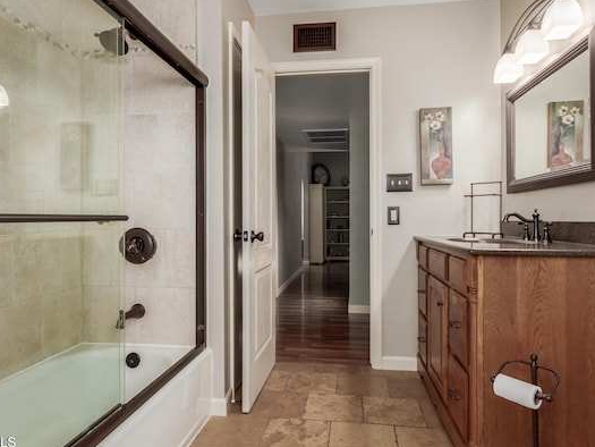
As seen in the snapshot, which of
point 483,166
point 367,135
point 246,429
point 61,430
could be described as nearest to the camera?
point 61,430

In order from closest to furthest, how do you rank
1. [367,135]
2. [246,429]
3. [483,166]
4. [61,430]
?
1. [61,430]
2. [246,429]
3. [483,166]
4. [367,135]

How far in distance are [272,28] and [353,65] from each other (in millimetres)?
674

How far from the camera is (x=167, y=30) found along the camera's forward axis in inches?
86.4

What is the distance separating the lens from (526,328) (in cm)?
146

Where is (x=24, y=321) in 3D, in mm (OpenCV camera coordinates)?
(-1262, 452, 1769)

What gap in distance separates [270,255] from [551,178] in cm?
173

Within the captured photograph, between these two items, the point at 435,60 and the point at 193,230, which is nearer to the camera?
the point at 193,230

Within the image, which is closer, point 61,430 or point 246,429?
point 61,430

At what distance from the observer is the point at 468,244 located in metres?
1.89

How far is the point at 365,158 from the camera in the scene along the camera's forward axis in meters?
4.34

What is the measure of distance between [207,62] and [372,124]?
1.25 meters

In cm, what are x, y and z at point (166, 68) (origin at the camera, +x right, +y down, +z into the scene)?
(-74, -87, 216)

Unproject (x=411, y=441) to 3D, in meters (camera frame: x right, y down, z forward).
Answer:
(0.56, 1.07, 1.87)

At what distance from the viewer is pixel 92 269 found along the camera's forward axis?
1.86 m

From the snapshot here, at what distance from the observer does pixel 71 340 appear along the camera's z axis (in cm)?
185

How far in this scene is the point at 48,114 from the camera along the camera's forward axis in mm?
1637

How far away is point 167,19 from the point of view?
2185mm

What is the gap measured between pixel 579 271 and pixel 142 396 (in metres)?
1.75

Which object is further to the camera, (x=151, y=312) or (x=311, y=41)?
(x=311, y=41)

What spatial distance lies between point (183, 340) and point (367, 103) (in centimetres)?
315

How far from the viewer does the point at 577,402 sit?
1.44 metres

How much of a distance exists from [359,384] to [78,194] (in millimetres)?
2012
